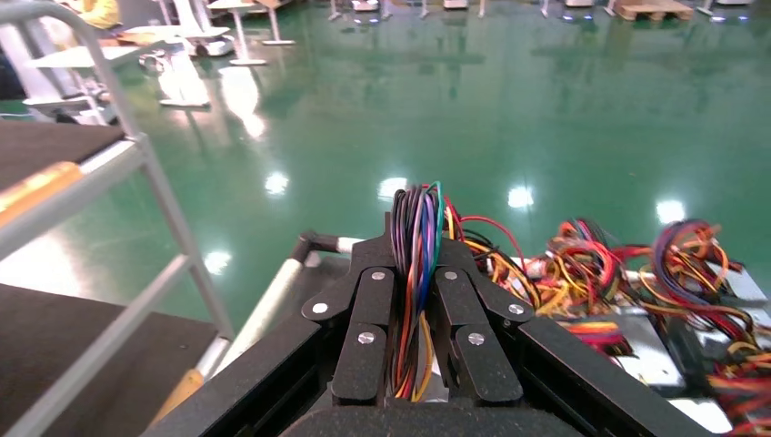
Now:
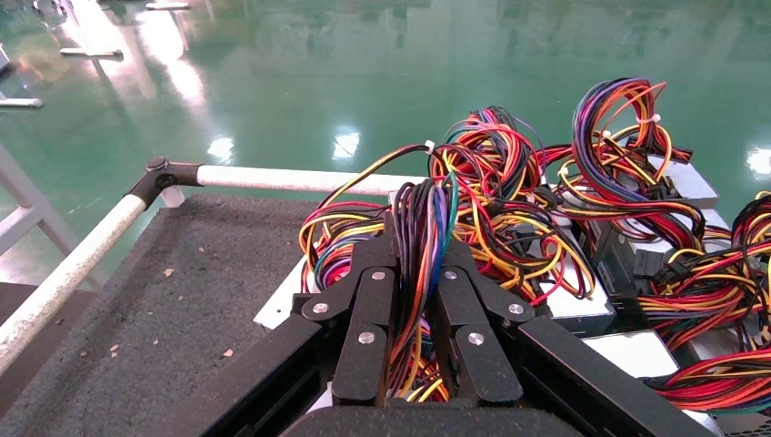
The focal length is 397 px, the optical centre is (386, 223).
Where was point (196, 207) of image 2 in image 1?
[329, 267]
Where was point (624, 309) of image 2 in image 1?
[692, 381]
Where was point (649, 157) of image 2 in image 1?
[709, 264]
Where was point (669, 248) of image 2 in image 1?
[728, 340]
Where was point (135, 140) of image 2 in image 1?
[219, 184]
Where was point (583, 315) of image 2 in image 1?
[660, 384]
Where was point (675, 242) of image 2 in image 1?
[731, 336]
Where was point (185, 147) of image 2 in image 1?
[259, 193]
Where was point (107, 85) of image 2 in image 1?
[197, 133]
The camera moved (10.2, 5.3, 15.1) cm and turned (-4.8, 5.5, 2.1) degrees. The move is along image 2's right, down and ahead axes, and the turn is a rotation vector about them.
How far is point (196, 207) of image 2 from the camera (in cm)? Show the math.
Match in image 1: (329, 267)
Lens distortion: small
Corrected for the turn = (329, 267) rotated by (4.8, -5.5, -2.1) degrees = (291, 237)
Disparity in x = 291 − 196 = 95 px
Pixels from centre = 291 − 386 = -95 px
Depth = (focal length × move right − pixels from centre × move ahead) ÷ disparity = (397 × 10.2 − (-95) × 15.1) ÷ 95 = (4049.4 − (-1434.5)) ÷ 95 = 5483.9 ÷ 95 = 57.7 cm
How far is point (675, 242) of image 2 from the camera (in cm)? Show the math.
Match in image 1: (731, 336)
Lens distortion: small
Corrected for the turn = (731, 336) rotated by (4.8, -5.5, -2.1) degrees = (667, 283)
Disparity in y = 283 − 242 = 41 px
Pixels from centre = 283 − 223 = 60 px
Depth = (focal length × move down − pixels from centre × move ahead) ÷ disparity = (397 × 5.3 − 60 × 15.1) ÷ 41 = (2104.1 − 906) ÷ 41 = 1198.1 ÷ 41 = 29.2 cm
